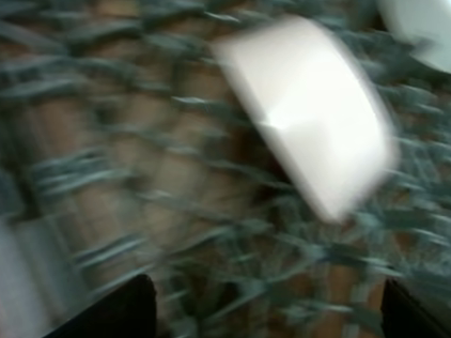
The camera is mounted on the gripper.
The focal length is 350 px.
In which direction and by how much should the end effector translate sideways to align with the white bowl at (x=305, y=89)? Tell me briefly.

1.8 cm to the right or so.

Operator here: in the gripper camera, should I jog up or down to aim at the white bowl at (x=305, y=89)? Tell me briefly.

Head up to aim at the white bowl at (x=305, y=89).

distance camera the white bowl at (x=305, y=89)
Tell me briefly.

Estimated at 17.9 cm.

